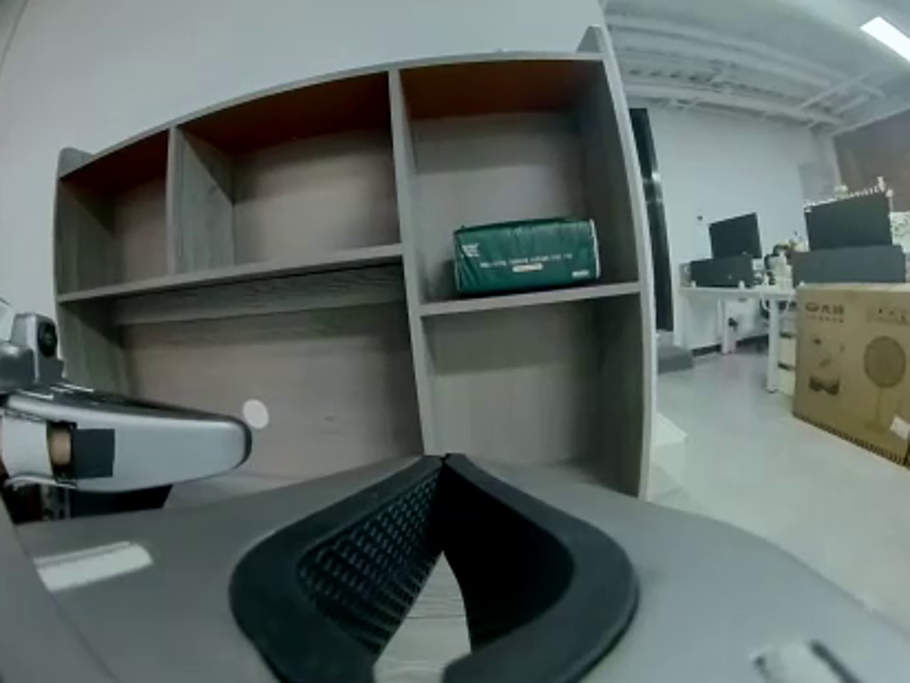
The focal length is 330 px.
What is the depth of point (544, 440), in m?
0.48
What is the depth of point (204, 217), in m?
0.41
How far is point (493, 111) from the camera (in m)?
0.46
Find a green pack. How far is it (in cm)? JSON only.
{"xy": [526, 257], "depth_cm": 35.8}
